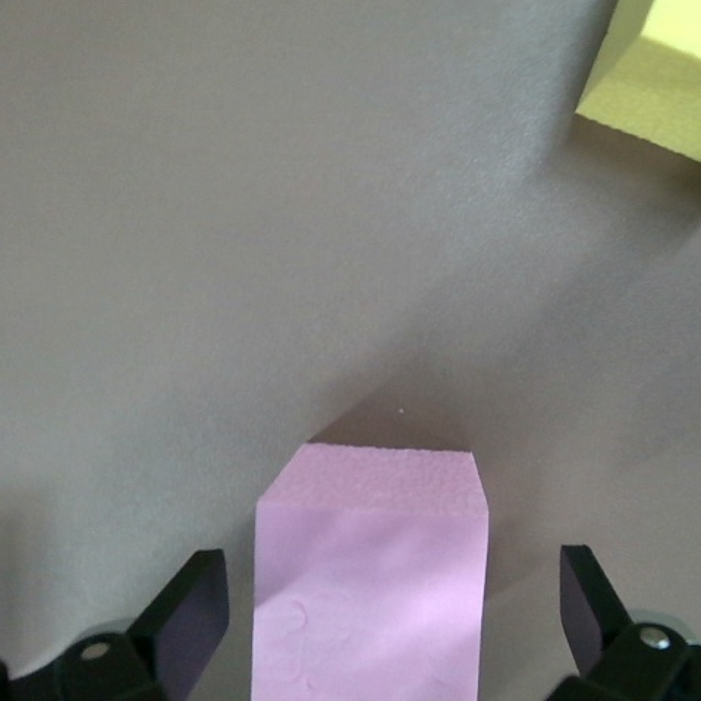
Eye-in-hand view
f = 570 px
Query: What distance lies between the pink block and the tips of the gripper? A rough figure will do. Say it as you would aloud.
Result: Two centimetres
